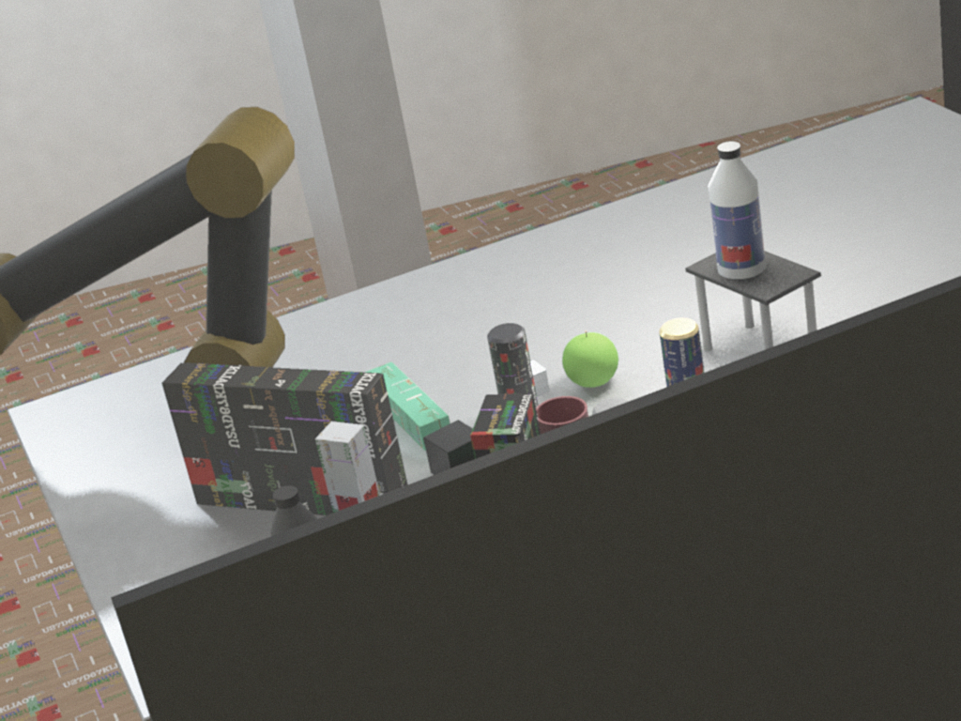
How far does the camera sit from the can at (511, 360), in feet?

About 8.1 ft.

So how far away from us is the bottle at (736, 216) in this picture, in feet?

Depth: 8.1 ft.

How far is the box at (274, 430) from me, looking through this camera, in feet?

Looks like 7.8 ft.

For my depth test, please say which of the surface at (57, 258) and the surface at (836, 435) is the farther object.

Farther: the surface at (57, 258)

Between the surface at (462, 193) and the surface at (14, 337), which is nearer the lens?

Going with the surface at (14, 337).

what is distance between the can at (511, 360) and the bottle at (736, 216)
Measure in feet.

Roughly 1.2 ft in a straight line.

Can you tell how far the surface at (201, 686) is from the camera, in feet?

Its depth is about 5.7 ft.

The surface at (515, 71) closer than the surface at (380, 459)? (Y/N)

N

